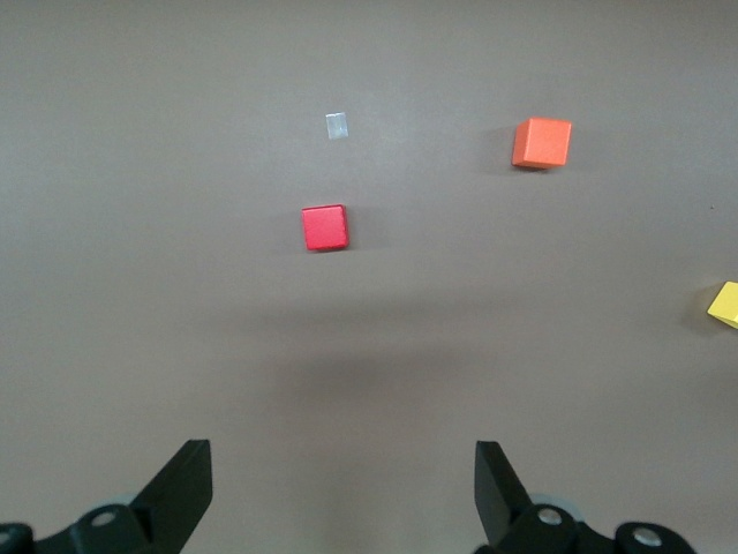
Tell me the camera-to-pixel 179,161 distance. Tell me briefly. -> Pixel 179,161 sits about 559 millimeters away.
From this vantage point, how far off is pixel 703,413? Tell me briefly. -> I'd estimate 619 millimeters.
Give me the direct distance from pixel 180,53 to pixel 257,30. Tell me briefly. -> About 98 millimeters apart.
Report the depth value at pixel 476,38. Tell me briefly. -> Approximately 534 millimeters.
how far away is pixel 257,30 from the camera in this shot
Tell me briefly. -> Somewhere near 532 millimeters.
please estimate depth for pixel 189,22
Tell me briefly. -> 530 millimeters.
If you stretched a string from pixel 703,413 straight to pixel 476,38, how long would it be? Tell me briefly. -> roughly 590 millimeters
